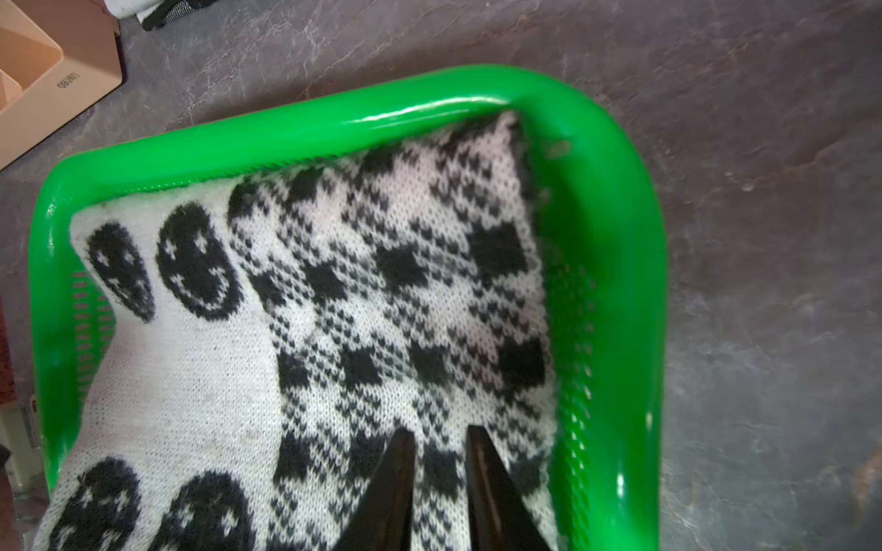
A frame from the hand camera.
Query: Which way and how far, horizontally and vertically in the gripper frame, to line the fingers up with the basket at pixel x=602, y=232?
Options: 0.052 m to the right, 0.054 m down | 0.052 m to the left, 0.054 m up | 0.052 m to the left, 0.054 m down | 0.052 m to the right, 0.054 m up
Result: 0.052 m to the right, 0.054 m up
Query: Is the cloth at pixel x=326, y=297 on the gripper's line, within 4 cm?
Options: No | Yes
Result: No
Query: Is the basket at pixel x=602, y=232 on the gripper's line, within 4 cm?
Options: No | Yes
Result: No
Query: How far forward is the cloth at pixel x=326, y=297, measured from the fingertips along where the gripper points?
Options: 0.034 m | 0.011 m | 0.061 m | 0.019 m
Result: 0.061 m
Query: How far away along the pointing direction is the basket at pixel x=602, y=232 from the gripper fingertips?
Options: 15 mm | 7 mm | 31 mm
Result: 31 mm
